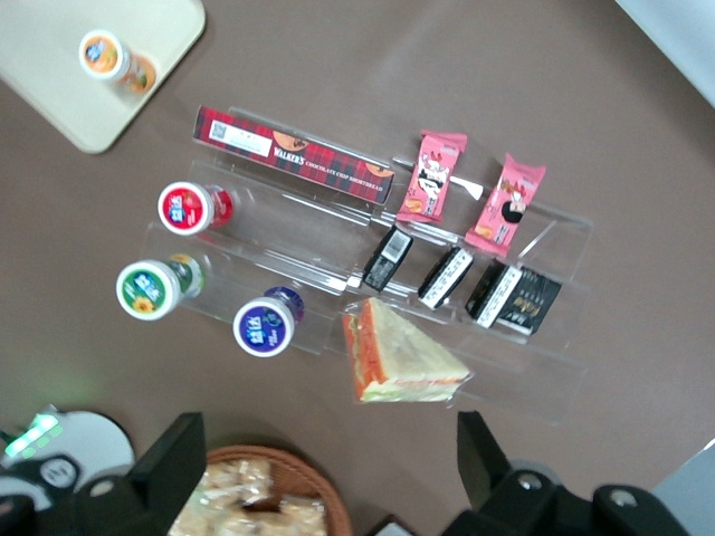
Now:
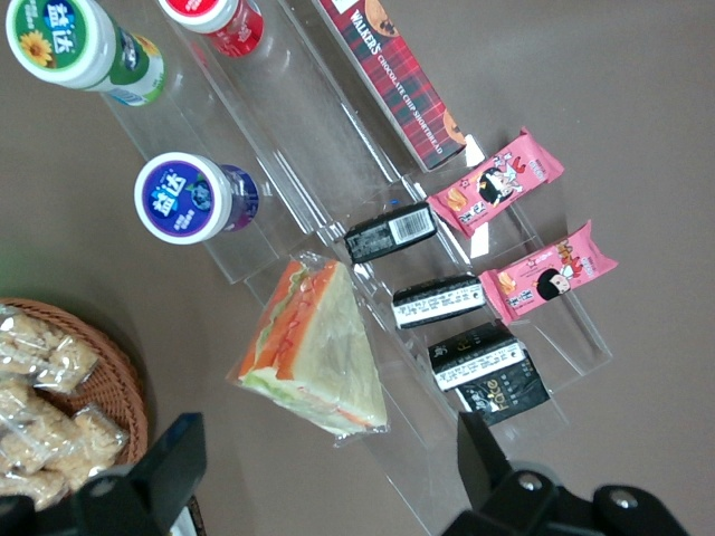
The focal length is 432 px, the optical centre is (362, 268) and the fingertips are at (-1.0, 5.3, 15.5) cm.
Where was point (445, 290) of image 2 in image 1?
[444, 268]
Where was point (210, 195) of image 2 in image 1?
[277, 315]
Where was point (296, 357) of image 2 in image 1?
[382, 366]
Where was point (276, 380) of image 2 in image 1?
[380, 386]
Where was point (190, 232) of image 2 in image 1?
[281, 342]
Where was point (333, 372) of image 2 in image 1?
[410, 362]
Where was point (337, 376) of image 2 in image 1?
[414, 362]
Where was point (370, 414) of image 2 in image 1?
[452, 372]
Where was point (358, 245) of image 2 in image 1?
[373, 279]
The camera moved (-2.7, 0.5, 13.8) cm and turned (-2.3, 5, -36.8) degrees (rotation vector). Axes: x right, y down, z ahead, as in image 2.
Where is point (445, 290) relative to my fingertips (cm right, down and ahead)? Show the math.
In image 1: (444, 268)
Lens distortion: small
Corrected for the turn = (444, 268) rotated by (2.3, -5, 36.8) degrees = (397, 289)
Shift in x = 397 − 445 = -48 px
Pixels from centre = 397 − 362 = 35 px
Depth = (focal length × move right − pixels from centre × move ahead) / shift = (432 × (-2.7) − 35 × 13.8) / (-48) = (-1166.4 − 483) / (-48) = -1649.4 / (-48) = 34.4 cm
Right of the camera = (x − centre x) × depth / focal length = (445 − 362) × 34.4 / 432 = 6.6 cm
Down from the camera = (y − centre y) × depth / focal length = (290 − 268) × 34.4 / 432 = 1.8 cm
From the fingertips = (right, down, depth) − fingertips = (6.6, 1.8, 34.4) − (-1.0, 5.3, 15.5) = (7.6, -3.5, 18.9) cm
Between the fingers? no
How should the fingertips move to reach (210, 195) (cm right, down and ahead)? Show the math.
In image 1: (277, 315)
Lens distortion: small
Corrected for the turn = (277, 315) rotated by (2.3, -5, 36.8) degrees = (234, 226)
Shift in y = 226 − 195 = 31 px
Pixels from centre = 226 − 268 = -42 px
Depth = (focal length × move down − pixels from centre × move ahead) / shift = (432 × 0.5 − (-42) × 13.8) / 31 = (216 − (-579.6)) / 31 = 795.6 / 31 = 25.7 cm
Right of the camera = (x − centre x) × depth / focal length = (210 − 362) × 25.7 / 432 = -9.0 cm
Down from the camera = (y − centre y) × depth / focal length = (195 − 268) × 25.7 / 432 = -4.3 cm
From the fingertips = (right, down, depth) − fingertips = (-9.0, -4.3, 25.7) − (-1.0, 5.3, 15.5) = (-8.0, -9.6, 10.2) cm
Between the fingers? no
